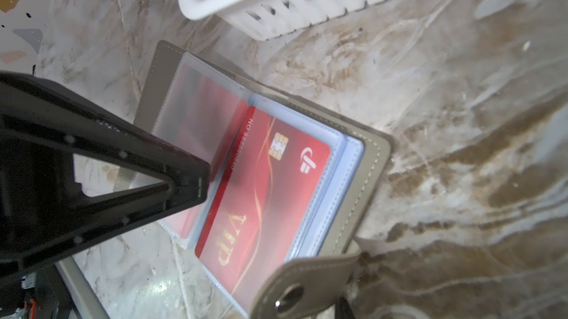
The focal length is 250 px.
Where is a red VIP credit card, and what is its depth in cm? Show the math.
Pixel: (279, 158)
Endpoints: (224, 287), (291, 126)
Span in pixels = √((291 − 224)² + (287 − 126)²) = 174 px
Actual span ≈ 8.5 cm
Depth = focal length × actual span ÷ span in pixels = 250 × 8.5 ÷ 174 = 12.2 cm
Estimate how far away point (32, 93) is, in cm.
8.1
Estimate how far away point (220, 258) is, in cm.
13.2
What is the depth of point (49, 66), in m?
0.366
